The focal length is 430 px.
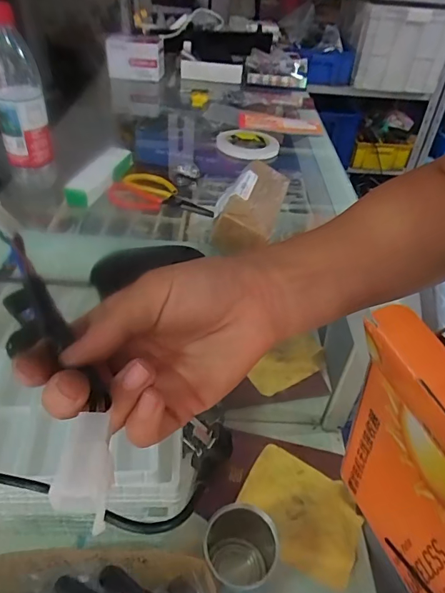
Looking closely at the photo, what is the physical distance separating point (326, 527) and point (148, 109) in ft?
3.35

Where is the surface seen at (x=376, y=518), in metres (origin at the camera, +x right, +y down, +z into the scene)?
(0.104, 0.150, 0.289)

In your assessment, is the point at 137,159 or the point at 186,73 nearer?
the point at 137,159

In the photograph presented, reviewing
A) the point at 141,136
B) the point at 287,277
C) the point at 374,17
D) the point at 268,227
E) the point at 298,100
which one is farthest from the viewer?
the point at 374,17

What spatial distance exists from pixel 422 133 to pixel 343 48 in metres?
0.56

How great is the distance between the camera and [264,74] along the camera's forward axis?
1.06 metres

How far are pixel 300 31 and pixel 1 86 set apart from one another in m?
1.72

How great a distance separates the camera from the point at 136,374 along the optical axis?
163 mm

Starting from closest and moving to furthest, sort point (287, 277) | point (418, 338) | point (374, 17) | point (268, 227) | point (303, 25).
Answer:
point (418, 338), point (287, 277), point (268, 227), point (374, 17), point (303, 25)

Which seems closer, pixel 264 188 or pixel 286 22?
pixel 264 188

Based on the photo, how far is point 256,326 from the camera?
8.39 inches

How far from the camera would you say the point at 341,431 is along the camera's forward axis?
68.9cm

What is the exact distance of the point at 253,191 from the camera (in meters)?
0.54

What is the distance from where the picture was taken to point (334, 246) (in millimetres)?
250

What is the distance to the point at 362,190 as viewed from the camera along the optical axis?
2265 millimetres

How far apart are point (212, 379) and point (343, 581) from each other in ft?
1.61

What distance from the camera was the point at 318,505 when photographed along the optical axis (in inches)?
23.66

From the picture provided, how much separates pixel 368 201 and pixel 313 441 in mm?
484

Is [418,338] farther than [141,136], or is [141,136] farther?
[141,136]

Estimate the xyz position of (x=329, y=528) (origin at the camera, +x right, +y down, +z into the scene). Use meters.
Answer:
(0.146, 0.316, 0.584)

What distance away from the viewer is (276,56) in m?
1.08

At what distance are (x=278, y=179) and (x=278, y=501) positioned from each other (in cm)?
44.9

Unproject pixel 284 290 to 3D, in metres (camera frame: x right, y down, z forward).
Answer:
(0.033, -0.003, 0.228)
